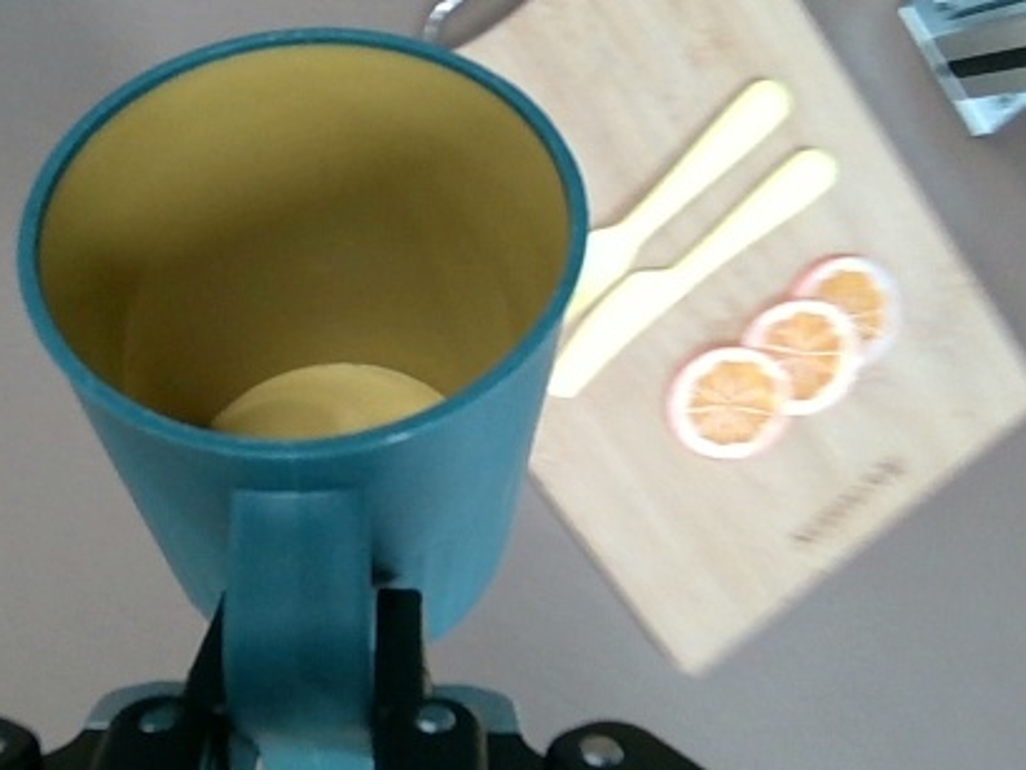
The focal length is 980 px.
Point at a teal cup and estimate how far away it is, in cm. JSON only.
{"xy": [303, 247], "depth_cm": 18.7}
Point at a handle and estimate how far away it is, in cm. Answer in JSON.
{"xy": [297, 612], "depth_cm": 11.3}
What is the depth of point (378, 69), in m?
0.158
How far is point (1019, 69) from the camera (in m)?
0.445
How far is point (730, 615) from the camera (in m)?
0.507
